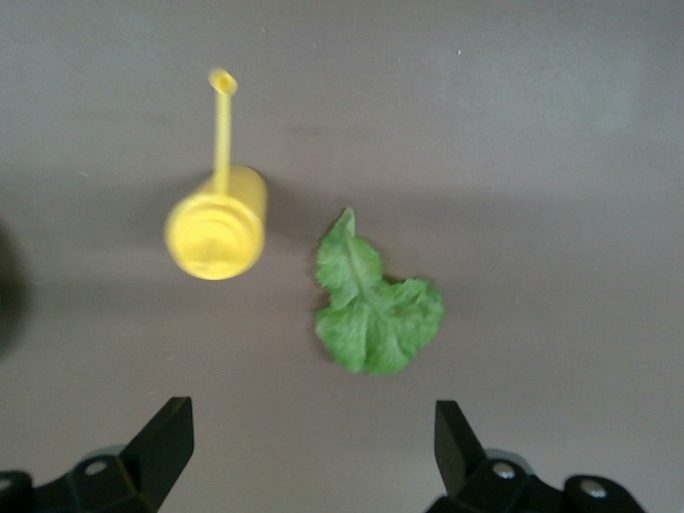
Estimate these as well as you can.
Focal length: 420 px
(1) Estimate the straight-line distance from the gripper tips to the leaf at 376,323. Answer in inches.
Solution: 9.2 inches
